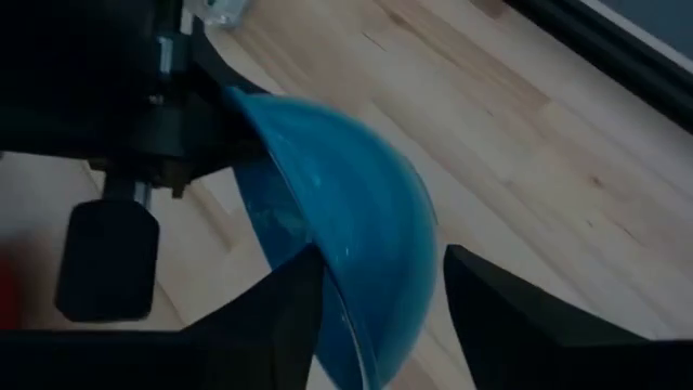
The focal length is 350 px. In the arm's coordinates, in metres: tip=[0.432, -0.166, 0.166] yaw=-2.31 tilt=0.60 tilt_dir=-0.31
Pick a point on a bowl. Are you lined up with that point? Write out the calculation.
Bowl: pixel (347, 217)
Spot straight below the gripper: (384, 256)
Error right in the image ≈ -0.010 m
Error up in the image ≈ 0.011 m
Image right, in the arm's axes = (cos(yaw), sin(yaw)) = (cos(-2.31), sin(-2.31)) = (-0.674, -0.739)
Image up, in the arm's axes = (-sin(yaw), cos(yaw)) = (0.739, -0.674)
Move = error right × image right + error up × image up = -0.010 × (-0.674, -0.739) + 0.011 × (0.739, -0.674) = (0.015, 0.000) m
Target = tip + move = (0.432, -0.166) + (0.015, 0.000) = (0.447, -0.166) m
Distance to move = √(0.015² + 0.000²) = 0.015 m
Lined up (within 0.02 m)? 0.015 < 0.02, so yes
